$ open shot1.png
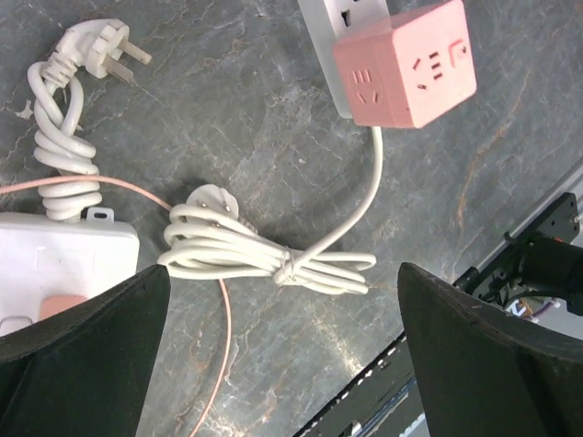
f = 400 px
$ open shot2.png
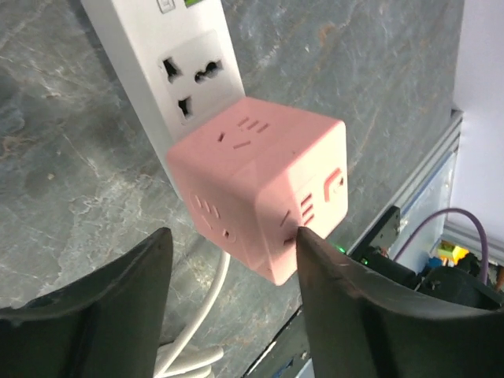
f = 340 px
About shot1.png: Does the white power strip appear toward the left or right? Left.
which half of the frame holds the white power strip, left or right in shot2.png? Left.
